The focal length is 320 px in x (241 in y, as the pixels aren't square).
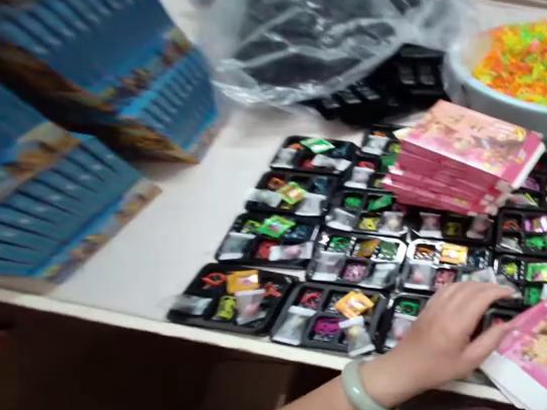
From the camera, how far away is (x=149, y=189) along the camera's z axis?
600mm

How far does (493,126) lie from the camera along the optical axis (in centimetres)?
31.6

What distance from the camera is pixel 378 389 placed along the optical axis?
230mm

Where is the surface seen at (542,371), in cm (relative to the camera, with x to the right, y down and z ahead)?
(24.9, 22.7, 22.6)

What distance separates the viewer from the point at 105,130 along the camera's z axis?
2.037 ft

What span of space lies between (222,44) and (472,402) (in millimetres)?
726

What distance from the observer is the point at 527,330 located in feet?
0.834

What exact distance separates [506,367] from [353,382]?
16.4cm

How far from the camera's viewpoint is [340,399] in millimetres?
258

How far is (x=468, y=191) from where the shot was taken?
0.332 metres

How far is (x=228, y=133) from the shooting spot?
0.661 m

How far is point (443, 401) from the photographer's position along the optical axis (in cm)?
28.1

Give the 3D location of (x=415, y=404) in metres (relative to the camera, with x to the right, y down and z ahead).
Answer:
(0.129, 0.281, 0.290)

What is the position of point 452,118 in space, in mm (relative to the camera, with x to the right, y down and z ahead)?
(183, -135, 331)
